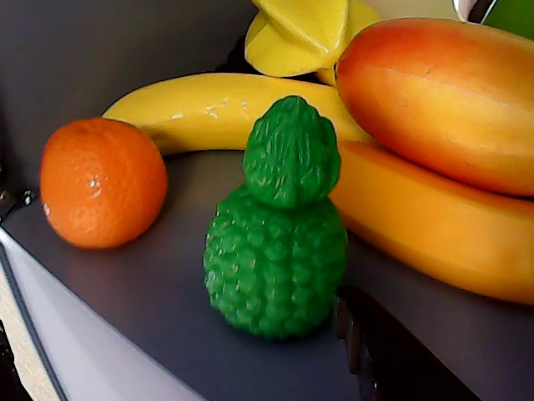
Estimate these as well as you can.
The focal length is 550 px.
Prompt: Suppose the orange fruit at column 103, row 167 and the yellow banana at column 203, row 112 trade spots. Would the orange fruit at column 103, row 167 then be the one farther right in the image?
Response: Yes.

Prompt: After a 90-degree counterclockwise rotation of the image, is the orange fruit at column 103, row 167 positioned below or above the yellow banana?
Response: Below.

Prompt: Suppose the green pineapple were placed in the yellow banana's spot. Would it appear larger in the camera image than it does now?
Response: No.

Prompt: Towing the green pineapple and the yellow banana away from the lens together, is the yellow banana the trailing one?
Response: No.

